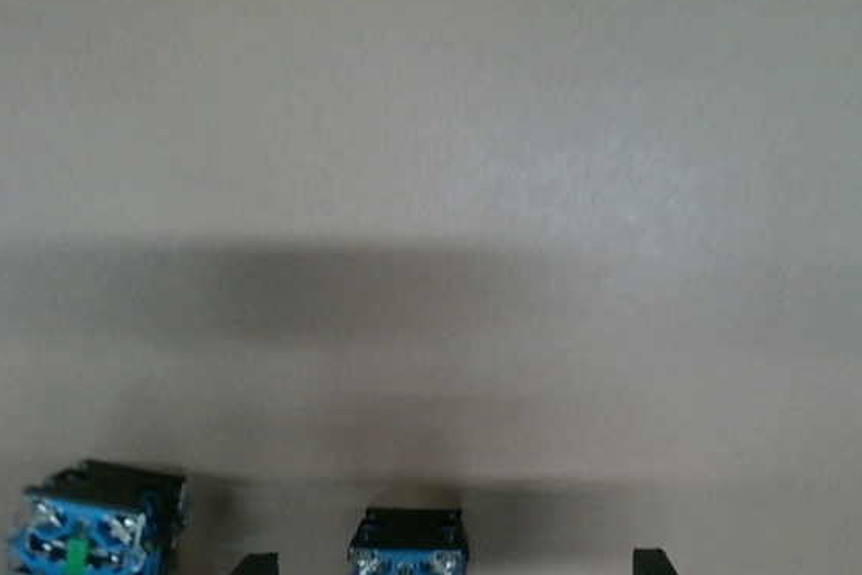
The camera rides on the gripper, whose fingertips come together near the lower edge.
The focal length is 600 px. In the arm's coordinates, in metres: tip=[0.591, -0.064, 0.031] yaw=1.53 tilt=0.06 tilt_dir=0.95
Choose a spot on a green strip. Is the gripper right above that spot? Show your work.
Green strip: pixel (76, 558)
Where the gripper would land: (457, 513)
Error right in the image ≈ -0.109 m
Error up in the image ≈ -0.002 m
Image right, in the arm's axes = (cos(yaw), sin(yaw)) = (cos(1.53), sin(1.53)) = (0.041, 0.999)
Image up, in the arm's axes = (-sin(yaw), cos(yaw)) = (-0.999, 0.041)
Move = error right × image right + error up × image up = -0.109 × (0.041, 0.999) + (-0.002) × (-0.999, 0.041) = (-0.002, -0.109) m
New position = tip + move = (0.591, -0.064) + (-0.002, -0.109) = (0.589, -0.173) m
Distance to move = √((-0.002)² + (-0.109)²) = 0.109 m
Lined up (within 0.02 m)? 0.109 ≥ 0.02, so no
